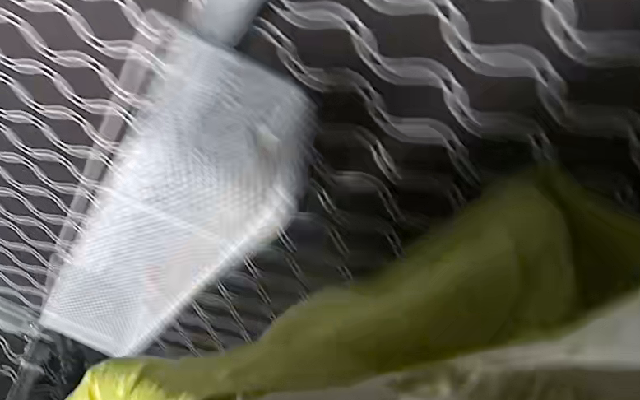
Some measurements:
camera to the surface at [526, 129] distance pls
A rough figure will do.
455 mm or so.
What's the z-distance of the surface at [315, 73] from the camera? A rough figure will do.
Maybe 441 mm.
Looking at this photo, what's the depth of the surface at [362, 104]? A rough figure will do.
Somewhere near 458 mm.
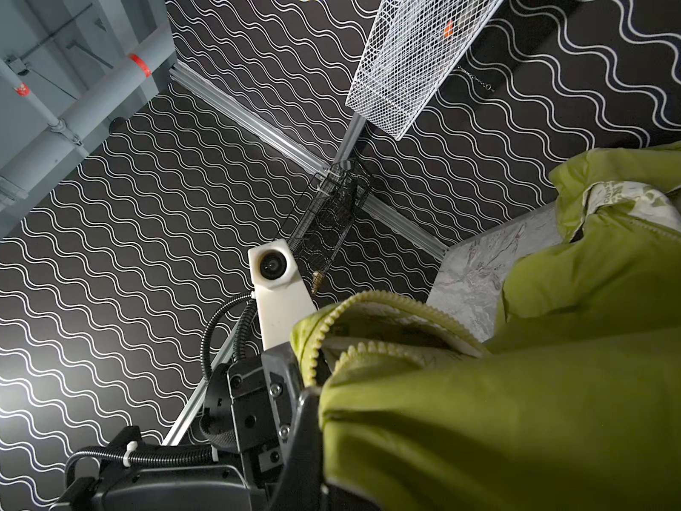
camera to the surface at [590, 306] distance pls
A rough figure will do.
354 mm or so.
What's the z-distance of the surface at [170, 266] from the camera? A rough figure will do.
Maybe 685 mm.
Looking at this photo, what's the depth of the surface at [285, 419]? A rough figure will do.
Somewhere near 157 mm.
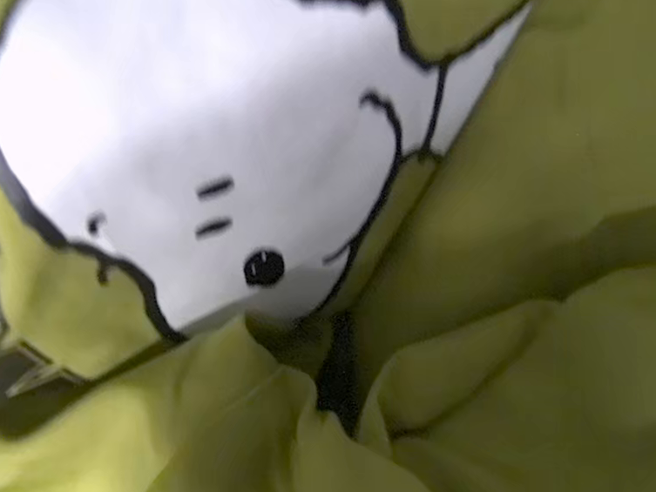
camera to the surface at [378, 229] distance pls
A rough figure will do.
144 mm or so.
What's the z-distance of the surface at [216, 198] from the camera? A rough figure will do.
Maybe 111 mm.
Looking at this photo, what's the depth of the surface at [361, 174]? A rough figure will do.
Somewhere near 128 mm.
